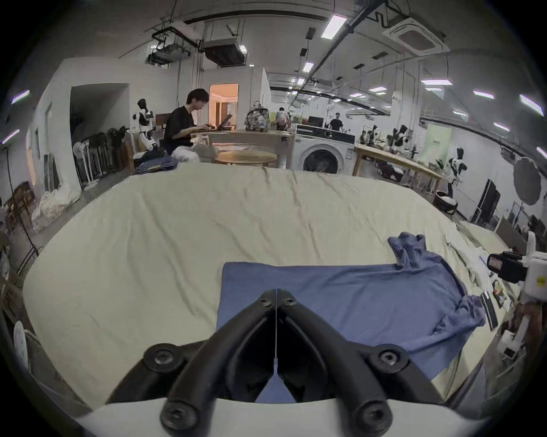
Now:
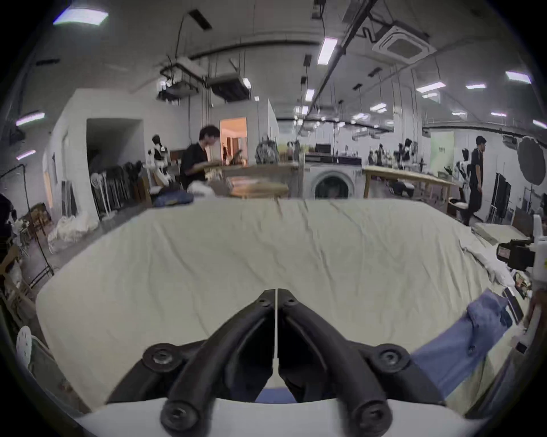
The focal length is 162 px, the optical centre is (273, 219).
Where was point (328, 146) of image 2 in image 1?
[321, 119]
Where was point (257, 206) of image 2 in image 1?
[244, 175]
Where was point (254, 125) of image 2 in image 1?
[246, 92]
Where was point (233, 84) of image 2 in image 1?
[228, 48]
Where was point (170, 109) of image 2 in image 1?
[159, 73]
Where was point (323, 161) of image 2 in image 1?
[315, 134]
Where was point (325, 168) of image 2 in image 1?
[317, 141]
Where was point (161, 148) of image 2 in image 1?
[147, 113]
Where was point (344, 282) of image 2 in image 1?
[331, 260]
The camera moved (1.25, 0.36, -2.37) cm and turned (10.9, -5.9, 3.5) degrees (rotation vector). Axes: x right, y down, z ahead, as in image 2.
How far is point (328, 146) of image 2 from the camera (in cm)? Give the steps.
Match in image 1: (321, 119)
Lens distortion: too large to triangulate
Depth by eye ≈ 748.1 cm
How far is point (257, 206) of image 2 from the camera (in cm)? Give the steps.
Match in image 1: (244, 175)
Lens distortion: small
With the camera's turn undone = (244, 175) rotated by (-10.9, 5.9, -3.5) degrees = (260, 208)
Disparity in x = 260 − 257 = 3 px, too small to triangulate
Depth by eye ≈ 85.1 cm
